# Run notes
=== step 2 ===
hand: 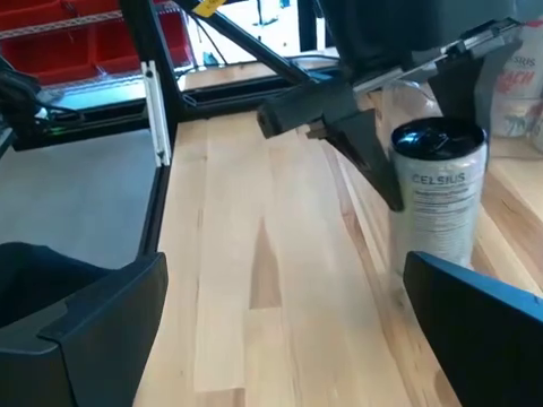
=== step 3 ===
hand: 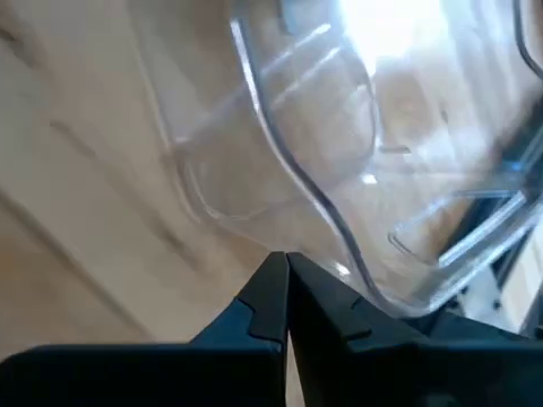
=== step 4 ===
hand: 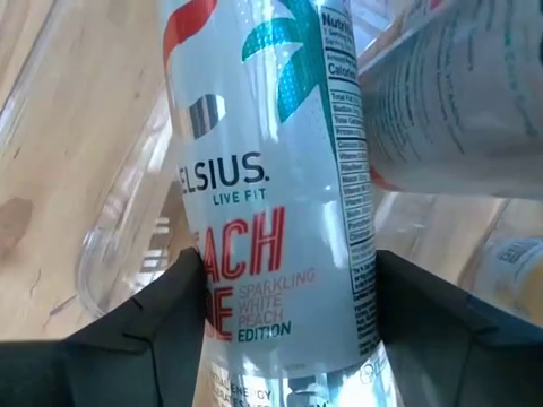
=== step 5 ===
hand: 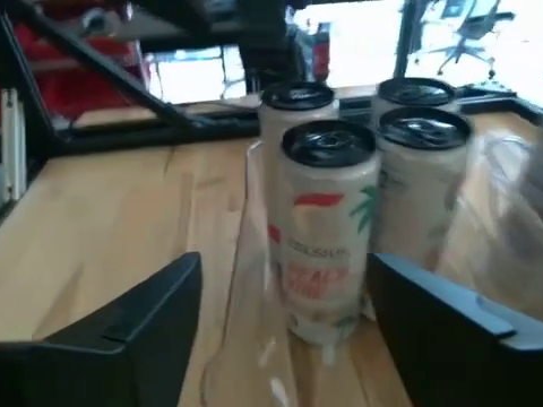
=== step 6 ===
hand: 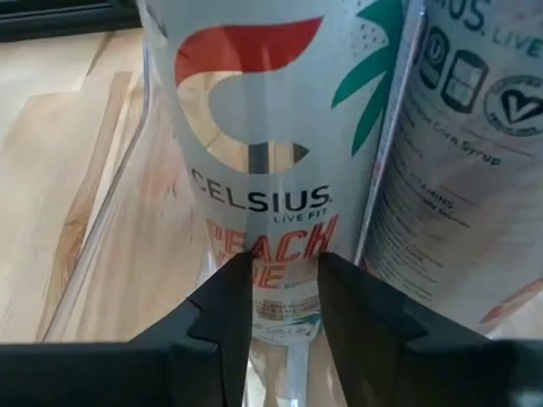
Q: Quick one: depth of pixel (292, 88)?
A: About 6.7 cm
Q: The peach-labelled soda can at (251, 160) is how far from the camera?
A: About 7.8 cm
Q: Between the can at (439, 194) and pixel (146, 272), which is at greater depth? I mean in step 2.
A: The can at (439, 194)
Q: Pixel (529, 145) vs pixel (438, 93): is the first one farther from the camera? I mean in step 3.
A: Yes
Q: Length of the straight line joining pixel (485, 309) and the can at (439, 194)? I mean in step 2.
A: About 16.4 cm
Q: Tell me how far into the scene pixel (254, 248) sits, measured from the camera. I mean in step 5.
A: About 37.3 cm
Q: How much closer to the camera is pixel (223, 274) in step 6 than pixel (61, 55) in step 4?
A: 8.4 cm
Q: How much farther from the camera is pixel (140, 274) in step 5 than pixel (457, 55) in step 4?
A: 27.0 cm
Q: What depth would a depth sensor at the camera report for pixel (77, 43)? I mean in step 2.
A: About 217.1 cm
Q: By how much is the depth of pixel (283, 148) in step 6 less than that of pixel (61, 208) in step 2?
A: 173.0 cm
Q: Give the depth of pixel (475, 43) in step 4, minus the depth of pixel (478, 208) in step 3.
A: -27.3 cm
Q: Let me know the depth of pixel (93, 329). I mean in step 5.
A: About 6.0 cm
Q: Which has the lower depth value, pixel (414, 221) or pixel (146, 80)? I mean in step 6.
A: Pixel (414, 221)
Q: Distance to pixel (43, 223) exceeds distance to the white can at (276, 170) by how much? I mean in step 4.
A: About 9.1 cm
